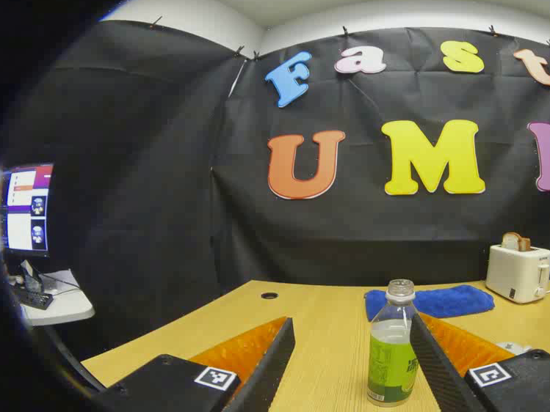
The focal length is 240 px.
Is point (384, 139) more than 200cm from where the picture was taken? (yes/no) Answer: No
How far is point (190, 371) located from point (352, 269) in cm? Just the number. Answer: 68.8
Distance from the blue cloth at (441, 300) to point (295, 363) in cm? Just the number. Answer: 37.7
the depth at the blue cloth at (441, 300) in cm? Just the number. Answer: 39.8
